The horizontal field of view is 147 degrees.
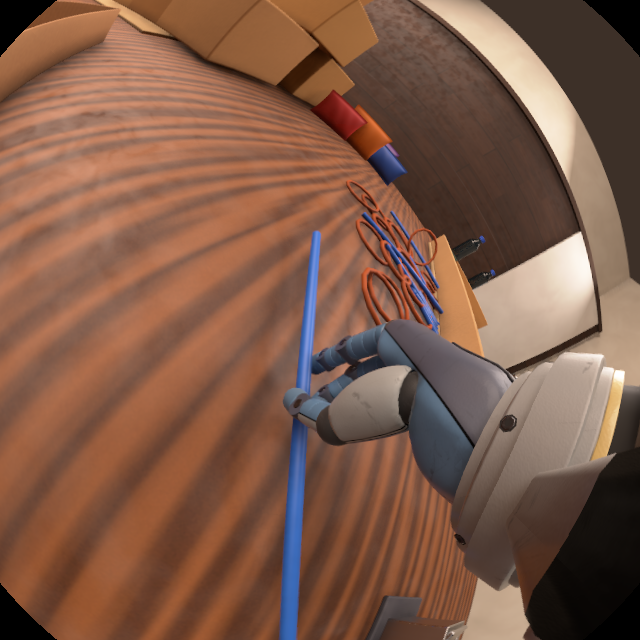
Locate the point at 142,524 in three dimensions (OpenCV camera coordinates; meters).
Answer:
(-0.089, 0.103, 0.072)

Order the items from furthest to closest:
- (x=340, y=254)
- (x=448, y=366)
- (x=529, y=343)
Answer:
(x=529, y=343) → (x=340, y=254) → (x=448, y=366)

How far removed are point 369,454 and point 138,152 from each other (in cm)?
36.5

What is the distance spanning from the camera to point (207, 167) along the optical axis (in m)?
0.214

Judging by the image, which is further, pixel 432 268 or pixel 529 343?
pixel 529 343

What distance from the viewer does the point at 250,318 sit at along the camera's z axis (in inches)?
7.27

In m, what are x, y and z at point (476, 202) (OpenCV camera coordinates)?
(1.145, -0.860, 1.437)

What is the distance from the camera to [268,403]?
165 millimetres

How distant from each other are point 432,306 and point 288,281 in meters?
0.490

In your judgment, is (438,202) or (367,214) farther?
(438,202)

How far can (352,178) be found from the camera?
0.624 meters

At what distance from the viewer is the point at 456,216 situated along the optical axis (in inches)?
61.30

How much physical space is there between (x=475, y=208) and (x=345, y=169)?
141.7 cm

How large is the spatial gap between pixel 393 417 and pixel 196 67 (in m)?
0.702

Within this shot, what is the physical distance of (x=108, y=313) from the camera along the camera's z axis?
106 mm

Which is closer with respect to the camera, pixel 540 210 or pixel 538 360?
pixel 540 210

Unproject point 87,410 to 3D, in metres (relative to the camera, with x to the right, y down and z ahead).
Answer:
(-0.115, 0.045, 0.080)

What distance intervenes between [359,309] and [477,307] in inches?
49.35

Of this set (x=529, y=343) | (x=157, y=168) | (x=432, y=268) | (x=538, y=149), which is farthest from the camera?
(x=529, y=343)

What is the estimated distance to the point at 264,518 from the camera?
0.394 ft

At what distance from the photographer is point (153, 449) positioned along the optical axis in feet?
0.321

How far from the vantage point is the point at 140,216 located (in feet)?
0.460

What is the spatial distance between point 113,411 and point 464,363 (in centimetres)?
15.4
